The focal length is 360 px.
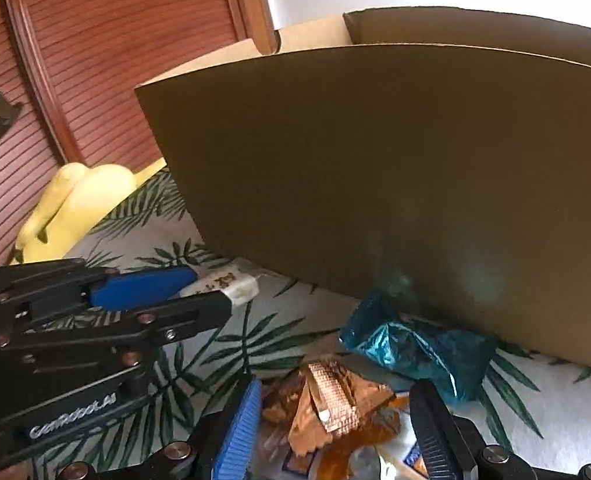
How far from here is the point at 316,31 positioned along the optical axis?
27.1 cm

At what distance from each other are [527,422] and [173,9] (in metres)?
1.13

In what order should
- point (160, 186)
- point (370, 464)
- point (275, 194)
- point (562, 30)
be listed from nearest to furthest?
point (370, 464), point (275, 194), point (562, 30), point (160, 186)

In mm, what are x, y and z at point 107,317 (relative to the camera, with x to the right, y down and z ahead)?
(-130, 48, 217)

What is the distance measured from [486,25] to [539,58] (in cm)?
23.7

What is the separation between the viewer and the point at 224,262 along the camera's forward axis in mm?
229

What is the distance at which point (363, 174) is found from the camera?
0.12 metres

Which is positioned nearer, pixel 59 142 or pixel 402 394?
pixel 402 394

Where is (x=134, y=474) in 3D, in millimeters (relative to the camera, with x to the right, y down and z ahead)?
(-40, 52, 64)

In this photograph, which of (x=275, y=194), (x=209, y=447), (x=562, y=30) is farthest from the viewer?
(x=562, y=30)

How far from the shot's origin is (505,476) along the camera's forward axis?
52mm

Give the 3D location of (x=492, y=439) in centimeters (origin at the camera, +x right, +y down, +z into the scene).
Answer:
(7.4, 7.4, 10.4)

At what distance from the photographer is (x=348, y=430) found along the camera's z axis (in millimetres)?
96

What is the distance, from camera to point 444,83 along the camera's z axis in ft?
0.28

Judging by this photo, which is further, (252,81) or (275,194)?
(275,194)

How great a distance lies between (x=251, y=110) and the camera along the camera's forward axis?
131 mm

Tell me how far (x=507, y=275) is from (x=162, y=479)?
12.4 centimetres

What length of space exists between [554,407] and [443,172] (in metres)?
0.10

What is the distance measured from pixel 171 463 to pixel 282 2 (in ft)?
7.59

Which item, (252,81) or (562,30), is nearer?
(252,81)

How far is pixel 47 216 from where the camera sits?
57.6 cm

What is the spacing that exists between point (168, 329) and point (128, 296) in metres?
0.05

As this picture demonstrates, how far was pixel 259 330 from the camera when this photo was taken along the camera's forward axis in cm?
17.7
